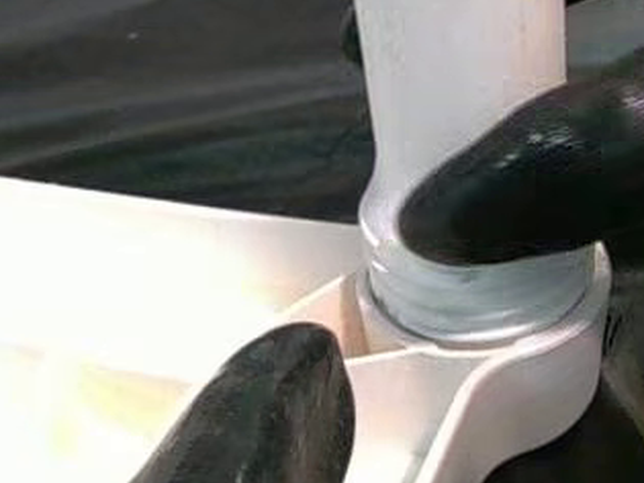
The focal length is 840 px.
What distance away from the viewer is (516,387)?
17.0 centimetres

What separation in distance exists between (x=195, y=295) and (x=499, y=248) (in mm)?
99

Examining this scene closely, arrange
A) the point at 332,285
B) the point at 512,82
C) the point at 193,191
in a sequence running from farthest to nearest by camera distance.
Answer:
the point at 193,191 > the point at 332,285 > the point at 512,82

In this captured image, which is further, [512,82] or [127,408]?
[127,408]

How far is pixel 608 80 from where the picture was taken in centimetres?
13.3

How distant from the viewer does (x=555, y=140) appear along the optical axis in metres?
0.133

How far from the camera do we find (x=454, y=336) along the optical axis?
16.9cm

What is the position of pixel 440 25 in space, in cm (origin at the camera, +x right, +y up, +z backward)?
(2.0, 3.7, -14.1)

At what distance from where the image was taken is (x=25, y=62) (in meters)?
0.388

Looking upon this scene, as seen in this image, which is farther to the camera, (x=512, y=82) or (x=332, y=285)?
(x=332, y=285)

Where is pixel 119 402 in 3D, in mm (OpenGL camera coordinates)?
(-50, -40, -215)

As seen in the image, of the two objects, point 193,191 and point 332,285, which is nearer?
point 332,285

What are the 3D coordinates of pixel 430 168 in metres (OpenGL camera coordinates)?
(0.021, 0.014, -0.155)

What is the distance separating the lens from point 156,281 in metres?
0.225

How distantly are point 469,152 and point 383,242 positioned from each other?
0.033m

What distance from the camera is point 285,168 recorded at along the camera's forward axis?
280mm

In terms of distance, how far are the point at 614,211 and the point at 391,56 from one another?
0.048 m

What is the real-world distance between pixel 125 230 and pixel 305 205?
0.197 feet

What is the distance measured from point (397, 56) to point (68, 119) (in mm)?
219

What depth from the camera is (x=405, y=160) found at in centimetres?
15.9

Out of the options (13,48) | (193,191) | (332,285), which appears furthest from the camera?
(13,48)

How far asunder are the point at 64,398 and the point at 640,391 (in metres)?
0.165

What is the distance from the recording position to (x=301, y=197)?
26.7 cm
